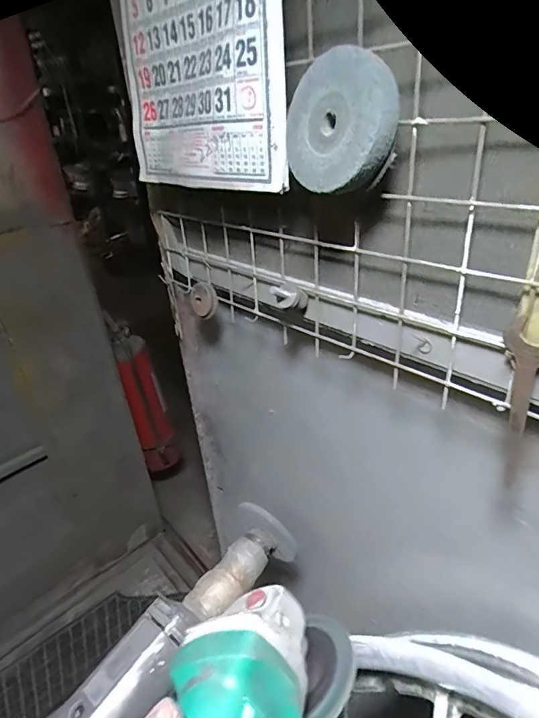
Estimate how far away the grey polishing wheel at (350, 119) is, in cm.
37.0
